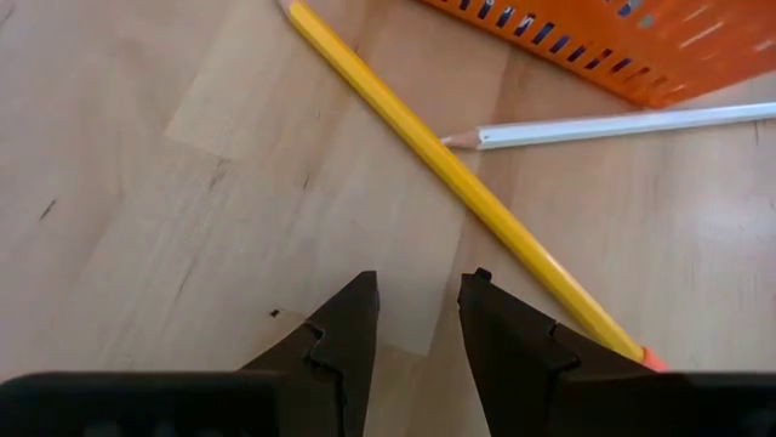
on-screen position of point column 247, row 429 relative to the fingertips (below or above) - Below.
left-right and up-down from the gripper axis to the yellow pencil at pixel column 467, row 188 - Right by 12 mm, up by 24 mm.
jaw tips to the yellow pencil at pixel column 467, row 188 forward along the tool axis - 14 mm.
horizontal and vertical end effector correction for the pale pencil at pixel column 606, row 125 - Right by 62 mm, up by 40 mm.
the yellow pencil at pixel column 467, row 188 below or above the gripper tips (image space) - Above.
